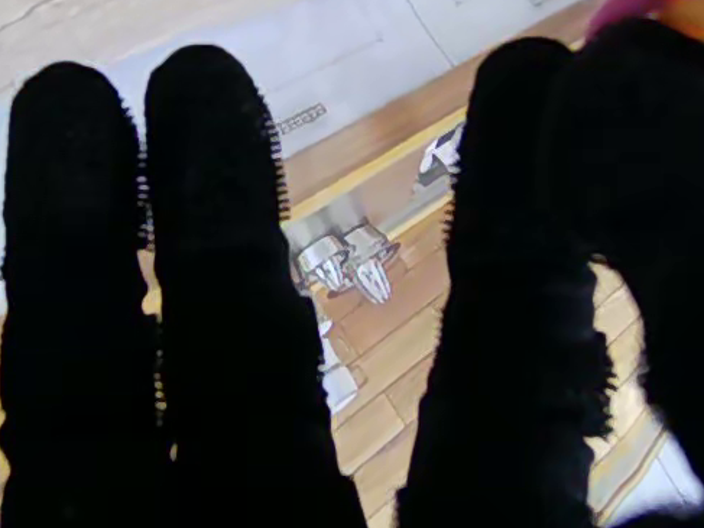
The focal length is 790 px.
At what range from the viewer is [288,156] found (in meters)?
0.562

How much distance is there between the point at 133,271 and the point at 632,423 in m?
0.629

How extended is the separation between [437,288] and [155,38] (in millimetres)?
273

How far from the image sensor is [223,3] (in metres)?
0.462

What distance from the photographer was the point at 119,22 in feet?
1.263

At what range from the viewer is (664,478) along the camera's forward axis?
0.680 meters

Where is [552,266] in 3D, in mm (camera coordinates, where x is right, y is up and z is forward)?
(26, 0, 110)

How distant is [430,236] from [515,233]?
1.638 feet

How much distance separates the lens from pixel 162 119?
0.104 m

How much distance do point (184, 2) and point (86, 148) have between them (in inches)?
13.39

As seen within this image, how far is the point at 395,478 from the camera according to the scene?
0.541 meters

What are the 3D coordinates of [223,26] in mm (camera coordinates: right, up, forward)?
(-92, 169, 540)

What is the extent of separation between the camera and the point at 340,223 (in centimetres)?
57.0

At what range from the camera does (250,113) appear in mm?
105

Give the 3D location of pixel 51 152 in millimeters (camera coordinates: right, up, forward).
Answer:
(-40, 15, 99)

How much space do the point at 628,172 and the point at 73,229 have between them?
0.066m

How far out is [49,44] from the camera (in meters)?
0.356
